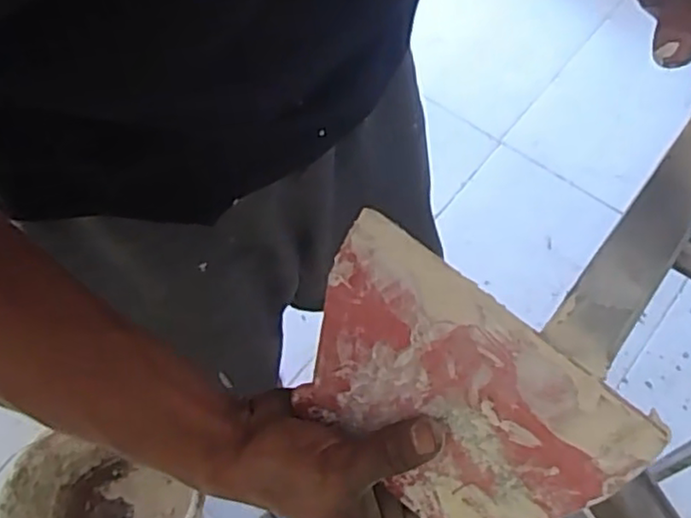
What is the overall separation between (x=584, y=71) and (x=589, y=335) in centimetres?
152.6

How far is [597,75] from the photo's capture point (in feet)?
5.43

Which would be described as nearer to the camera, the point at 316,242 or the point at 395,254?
the point at 395,254

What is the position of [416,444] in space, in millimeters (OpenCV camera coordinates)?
(36, 91, 322)

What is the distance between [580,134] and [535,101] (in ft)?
0.43

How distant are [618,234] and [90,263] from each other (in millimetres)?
327

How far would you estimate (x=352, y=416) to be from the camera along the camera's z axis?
353 mm

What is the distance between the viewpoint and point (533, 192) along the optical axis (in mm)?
1474

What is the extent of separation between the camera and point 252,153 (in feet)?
1.44

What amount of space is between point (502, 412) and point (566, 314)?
0.06m

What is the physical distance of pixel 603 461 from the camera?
29.2 cm

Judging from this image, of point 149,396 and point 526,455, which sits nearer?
point 526,455

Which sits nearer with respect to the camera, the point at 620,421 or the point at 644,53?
the point at 620,421

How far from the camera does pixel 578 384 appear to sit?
290 millimetres

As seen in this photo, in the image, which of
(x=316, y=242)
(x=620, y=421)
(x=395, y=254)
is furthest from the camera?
(x=316, y=242)

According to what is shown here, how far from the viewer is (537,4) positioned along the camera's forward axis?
1771 mm

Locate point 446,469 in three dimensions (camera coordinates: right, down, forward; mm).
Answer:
(53, 108, 332)

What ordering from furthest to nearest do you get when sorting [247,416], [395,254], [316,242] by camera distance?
1. [316,242]
2. [247,416]
3. [395,254]

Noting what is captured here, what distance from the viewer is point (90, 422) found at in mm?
332

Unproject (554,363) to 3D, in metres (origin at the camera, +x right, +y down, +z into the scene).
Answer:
(0.095, 0.047, 0.294)

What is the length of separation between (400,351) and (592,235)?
3.920 feet

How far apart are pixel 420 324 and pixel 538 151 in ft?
4.23

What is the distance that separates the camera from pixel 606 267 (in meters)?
0.31
